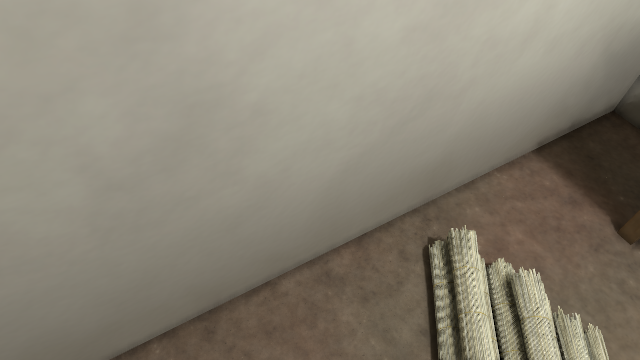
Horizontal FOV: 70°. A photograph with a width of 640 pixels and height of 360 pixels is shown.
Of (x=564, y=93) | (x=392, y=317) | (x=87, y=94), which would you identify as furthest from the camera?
(x=564, y=93)

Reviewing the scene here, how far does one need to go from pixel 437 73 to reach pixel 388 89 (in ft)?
0.492

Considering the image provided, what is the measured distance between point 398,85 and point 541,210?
935 millimetres

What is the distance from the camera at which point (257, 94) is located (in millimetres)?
859

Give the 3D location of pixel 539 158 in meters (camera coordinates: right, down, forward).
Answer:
(0.880, -0.086, 1.851)

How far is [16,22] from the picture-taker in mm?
564

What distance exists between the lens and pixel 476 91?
4.229 feet

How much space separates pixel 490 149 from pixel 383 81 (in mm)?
771

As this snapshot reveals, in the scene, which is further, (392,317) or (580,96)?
(580,96)

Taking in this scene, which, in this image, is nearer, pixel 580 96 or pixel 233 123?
pixel 233 123

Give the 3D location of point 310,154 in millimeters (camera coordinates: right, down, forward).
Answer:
(-22, -60, 1083)

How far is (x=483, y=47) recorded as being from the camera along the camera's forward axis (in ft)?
3.773

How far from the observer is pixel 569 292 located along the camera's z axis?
148.1cm

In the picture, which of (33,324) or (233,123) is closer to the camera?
(233,123)

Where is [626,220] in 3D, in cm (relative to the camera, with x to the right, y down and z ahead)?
(111.5, 14.7, 168.0)

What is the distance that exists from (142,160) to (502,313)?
3.596ft

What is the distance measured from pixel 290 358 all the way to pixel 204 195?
0.587 meters

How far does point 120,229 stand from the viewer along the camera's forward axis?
922mm

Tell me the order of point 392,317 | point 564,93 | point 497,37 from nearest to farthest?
point 497,37 → point 392,317 → point 564,93

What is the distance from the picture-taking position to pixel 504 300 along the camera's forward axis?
4.529 feet

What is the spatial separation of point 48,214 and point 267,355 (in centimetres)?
73.7

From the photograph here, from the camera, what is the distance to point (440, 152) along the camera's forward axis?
1.443m

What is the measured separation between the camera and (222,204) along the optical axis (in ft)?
3.415
